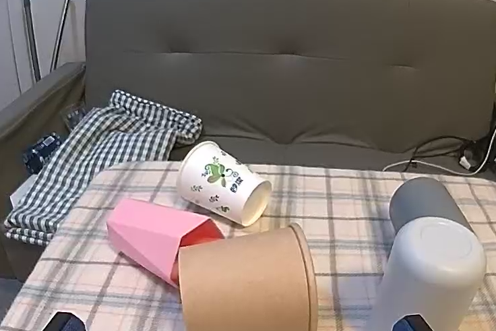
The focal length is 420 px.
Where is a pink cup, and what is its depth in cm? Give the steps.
Pixel: (156, 238)
Edge pixels: (139, 266), (178, 208)
Size in pixels = √((178 - 139)² + (266 - 208)²) = 70 px
Real size ≈ 6.0 cm
Distance from the camera = focal length × real size / size in pixels = 420 × 6.0 / 70 = 36.0 cm
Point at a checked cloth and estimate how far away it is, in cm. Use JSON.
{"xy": [112, 147], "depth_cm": 90.9}
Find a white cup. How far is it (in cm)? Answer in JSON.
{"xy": [431, 282], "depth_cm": 23.4}
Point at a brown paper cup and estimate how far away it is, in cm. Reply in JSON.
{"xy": [249, 293], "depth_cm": 26.2}
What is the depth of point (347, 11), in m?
0.933
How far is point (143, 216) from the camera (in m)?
0.353
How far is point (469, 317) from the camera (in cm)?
31.9
